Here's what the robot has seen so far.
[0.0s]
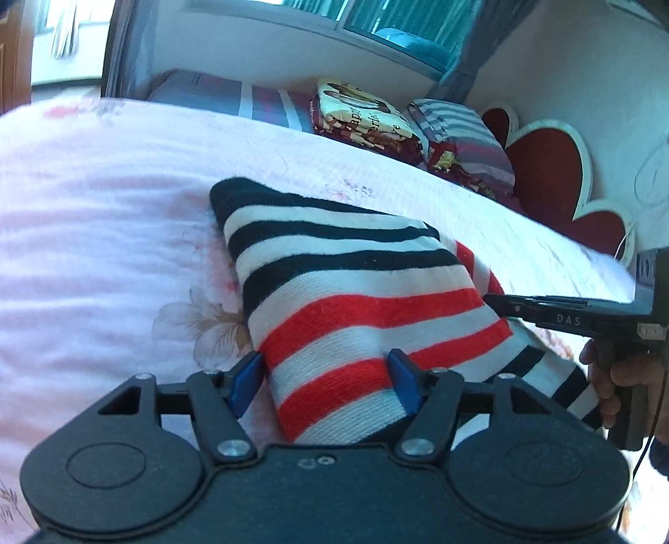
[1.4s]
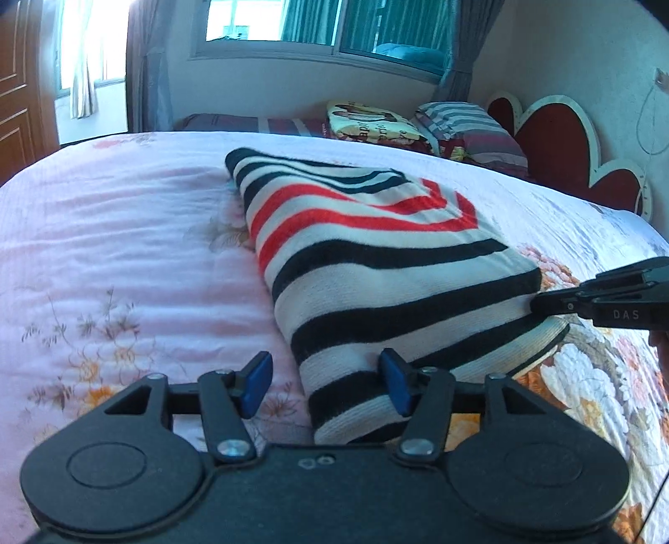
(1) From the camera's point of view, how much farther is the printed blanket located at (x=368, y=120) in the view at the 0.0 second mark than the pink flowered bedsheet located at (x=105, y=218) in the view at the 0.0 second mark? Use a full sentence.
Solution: The printed blanket located at (x=368, y=120) in the view at the 0.0 second mark is more remote from the camera than the pink flowered bedsheet located at (x=105, y=218) in the view at the 0.0 second mark by 90cm.
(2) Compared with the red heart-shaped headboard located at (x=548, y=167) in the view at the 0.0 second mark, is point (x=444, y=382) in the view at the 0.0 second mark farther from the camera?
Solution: No
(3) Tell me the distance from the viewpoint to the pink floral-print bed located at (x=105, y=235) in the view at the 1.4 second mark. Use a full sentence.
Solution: As far as I can tell, the pink floral-print bed located at (x=105, y=235) in the view at the 1.4 second mark is 23cm from the camera.
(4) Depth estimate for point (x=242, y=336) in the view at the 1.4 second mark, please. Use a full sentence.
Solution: Point (x=242, y=336) in the view at the 1.4 second mark lies at roughly 19cm from the camera.
